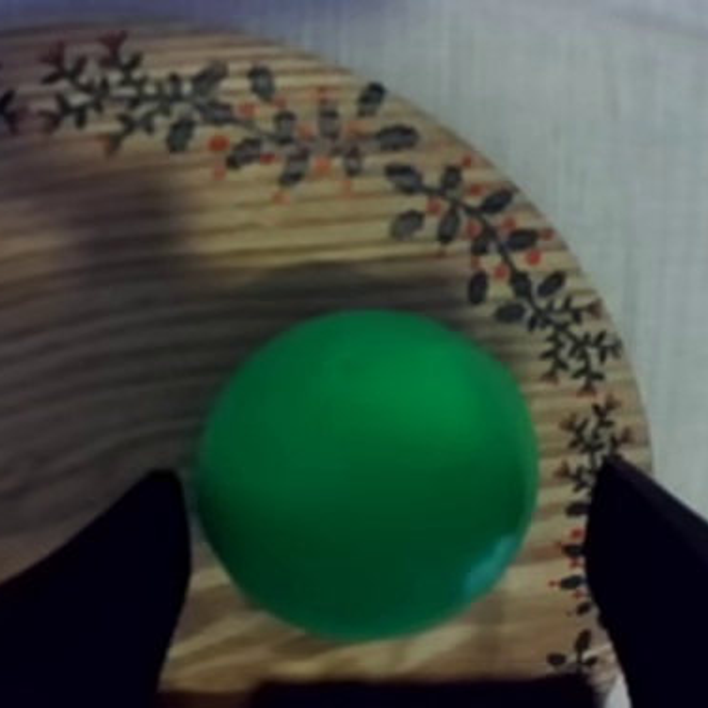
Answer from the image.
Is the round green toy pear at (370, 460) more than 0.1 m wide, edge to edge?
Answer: no
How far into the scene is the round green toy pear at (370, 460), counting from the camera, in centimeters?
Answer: 12.9 cm
